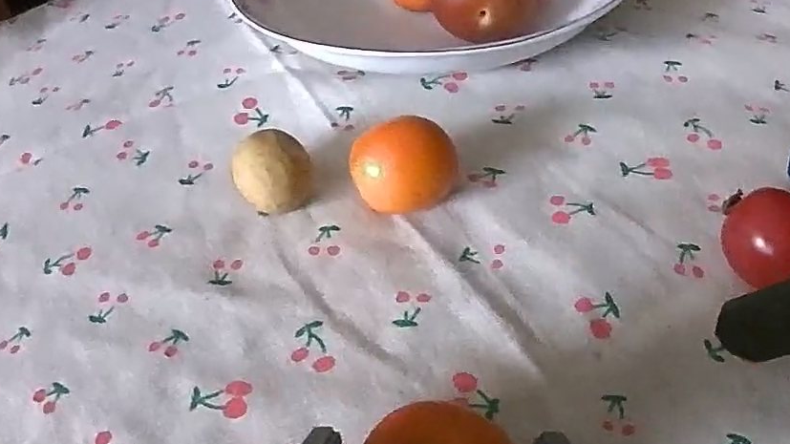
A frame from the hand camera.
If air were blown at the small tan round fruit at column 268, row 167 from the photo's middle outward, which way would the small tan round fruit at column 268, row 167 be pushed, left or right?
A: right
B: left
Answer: B
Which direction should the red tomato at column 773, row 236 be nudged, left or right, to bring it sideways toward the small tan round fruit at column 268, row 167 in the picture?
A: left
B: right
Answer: A
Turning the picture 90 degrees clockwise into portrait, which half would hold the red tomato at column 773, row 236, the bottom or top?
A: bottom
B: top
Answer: A
